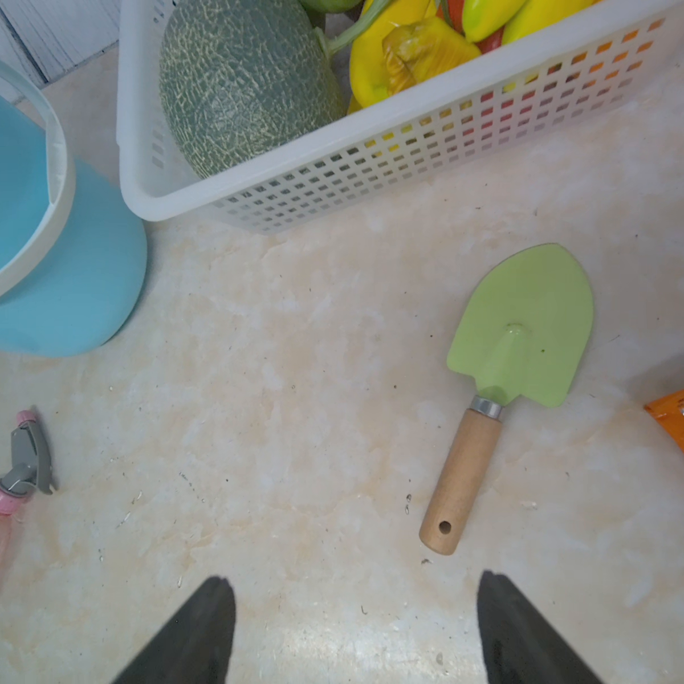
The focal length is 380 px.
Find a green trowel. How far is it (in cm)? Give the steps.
Location: (525, 326)
Edge pixels: (436, 552), (557, 245)
Span in the image = sqrt((557 - 436)^2 + (552 - 245)^2) = 330 px
Real span: about 18.8 cm
Depth = focal length * real span / span in the image = 380 * 18.8 / 330 = 21.6 cm
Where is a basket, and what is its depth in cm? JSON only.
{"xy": [575, 69], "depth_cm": 18.7}
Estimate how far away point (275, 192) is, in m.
0.244
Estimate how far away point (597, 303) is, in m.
0.228
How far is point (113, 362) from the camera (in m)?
0.366
